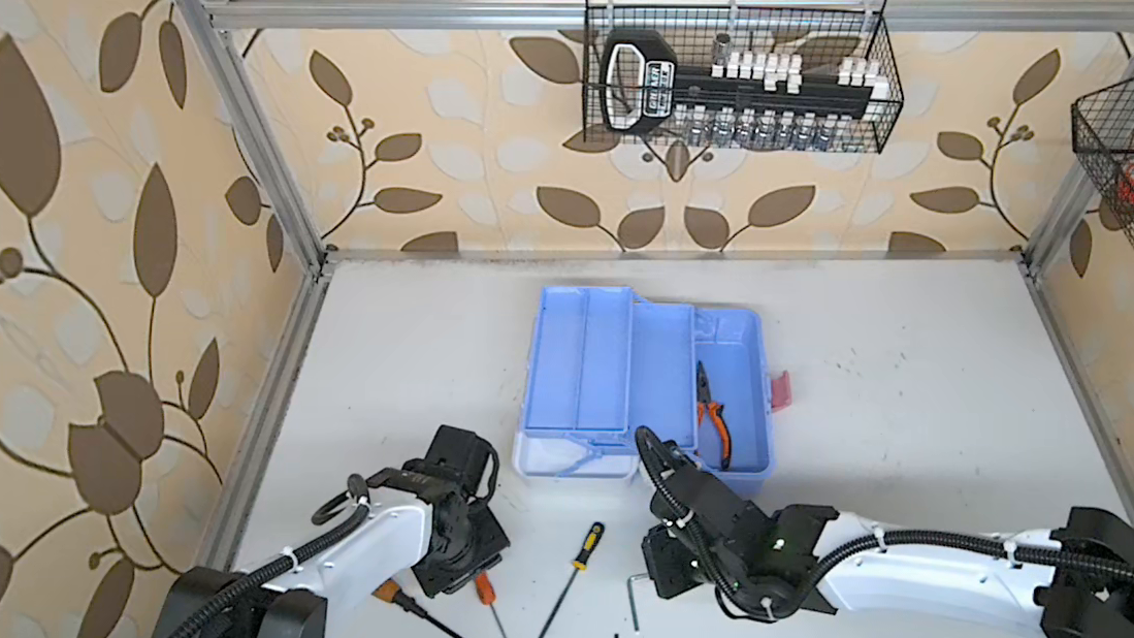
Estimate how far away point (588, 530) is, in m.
0.927
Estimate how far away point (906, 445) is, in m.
1.010
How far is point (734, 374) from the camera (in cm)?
107.3
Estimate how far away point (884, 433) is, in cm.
103.4
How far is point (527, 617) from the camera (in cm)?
87.2
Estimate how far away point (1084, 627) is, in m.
0.439
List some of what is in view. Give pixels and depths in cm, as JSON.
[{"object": "orange handled pliers", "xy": [706, 408], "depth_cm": 103.2}]
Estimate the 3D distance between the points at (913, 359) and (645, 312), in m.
0.402
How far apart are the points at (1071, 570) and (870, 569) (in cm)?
13.0
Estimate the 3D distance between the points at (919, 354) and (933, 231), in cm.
24.3
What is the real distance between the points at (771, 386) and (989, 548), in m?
0.494
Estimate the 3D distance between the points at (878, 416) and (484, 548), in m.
0.563
